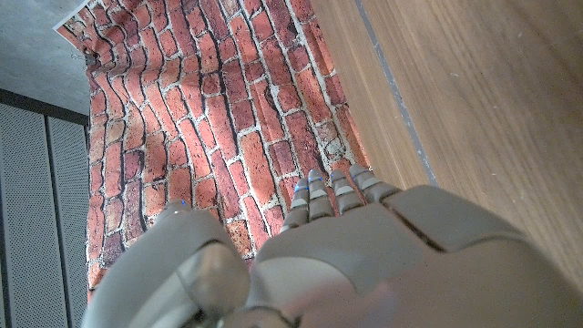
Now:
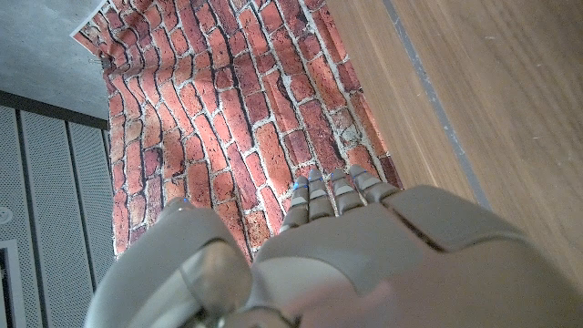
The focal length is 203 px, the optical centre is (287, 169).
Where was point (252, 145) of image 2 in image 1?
[237, 153]
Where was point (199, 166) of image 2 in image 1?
[182, 171]
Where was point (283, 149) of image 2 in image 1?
[268, 159]
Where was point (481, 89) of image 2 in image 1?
[448, 121]
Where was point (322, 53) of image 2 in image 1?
[310, 65]
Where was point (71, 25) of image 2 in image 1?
[55, 17]
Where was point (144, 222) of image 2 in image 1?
[120, 228]
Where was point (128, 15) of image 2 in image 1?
[116, 12]
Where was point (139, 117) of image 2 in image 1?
[122, 118]
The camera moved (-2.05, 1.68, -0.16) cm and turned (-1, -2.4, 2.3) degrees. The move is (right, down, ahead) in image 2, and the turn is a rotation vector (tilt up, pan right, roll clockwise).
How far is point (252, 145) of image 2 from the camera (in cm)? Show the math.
Same point in image 1: (237, 153)
Lens distortion: small
With the camera's turn undone = (237, 153) rotated by (1, 2.4, -2.3) degrees = (245, 151)
Disparity in x = 245 - 252 = -7 px, too small to triangulate
Estimated depth ≈ 56.1 cm
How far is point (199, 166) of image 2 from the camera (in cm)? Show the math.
Same point in image 1: (182, 171)
Lens distortion: small
With the camera's turn undone = (182, 171) rotated by (1, 2.4, -2.3) degrees = (193, 171)
Disparity in x = 193 - 199 = -6 px, too small to triangulate
Estimated depth ≈ 65.1 cm
